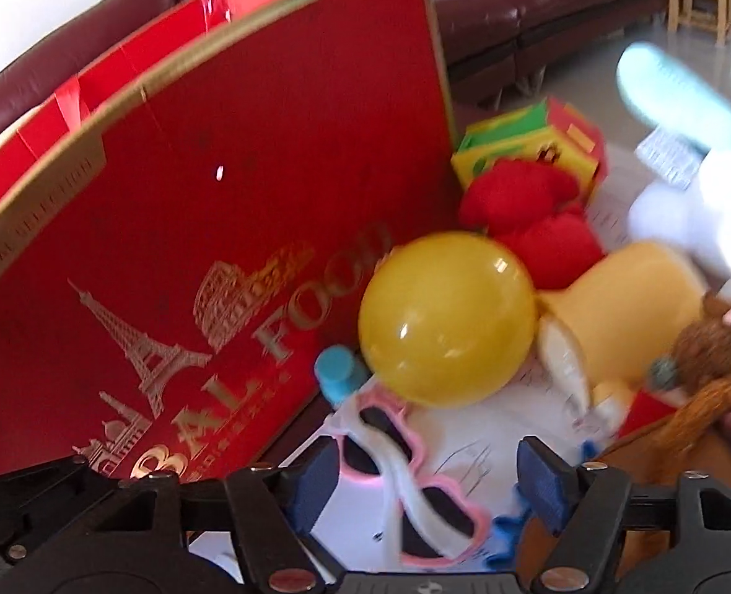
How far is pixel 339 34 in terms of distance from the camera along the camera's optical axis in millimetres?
219

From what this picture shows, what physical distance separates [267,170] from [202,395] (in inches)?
5.33

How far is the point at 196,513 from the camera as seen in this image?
0.080m

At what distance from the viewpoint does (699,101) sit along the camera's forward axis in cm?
18.2

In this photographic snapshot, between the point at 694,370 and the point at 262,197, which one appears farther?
the point at 262,197

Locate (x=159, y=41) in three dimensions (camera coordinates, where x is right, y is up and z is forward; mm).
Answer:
(-203, 243, 361)

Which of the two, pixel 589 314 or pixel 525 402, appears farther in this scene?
pixel 525 402

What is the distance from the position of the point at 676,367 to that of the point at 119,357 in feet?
0.861

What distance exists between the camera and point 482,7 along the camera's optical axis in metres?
1.183

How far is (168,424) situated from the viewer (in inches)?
9.91

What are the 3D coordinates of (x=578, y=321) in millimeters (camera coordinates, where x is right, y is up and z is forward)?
(109, -12, 220)

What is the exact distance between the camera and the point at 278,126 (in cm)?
22.5

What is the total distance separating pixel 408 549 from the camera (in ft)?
0.696

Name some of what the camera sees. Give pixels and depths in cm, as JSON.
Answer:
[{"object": "sunglasses", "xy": [417, 510], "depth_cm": 21.9}, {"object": "ball", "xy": [448, 320], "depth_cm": 22.1}, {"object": "brown plush", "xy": [727, 404], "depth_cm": 13.7}, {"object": "box", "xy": [182, 255], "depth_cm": 22.0}]

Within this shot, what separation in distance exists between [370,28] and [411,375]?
0.192m

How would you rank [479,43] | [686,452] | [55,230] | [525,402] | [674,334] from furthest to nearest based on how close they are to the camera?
[479,43]
[525,402]
[674,334]
[55,230]
[686,452]

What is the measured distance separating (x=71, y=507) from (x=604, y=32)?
84.47 inches

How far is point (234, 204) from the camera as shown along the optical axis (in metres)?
0.229
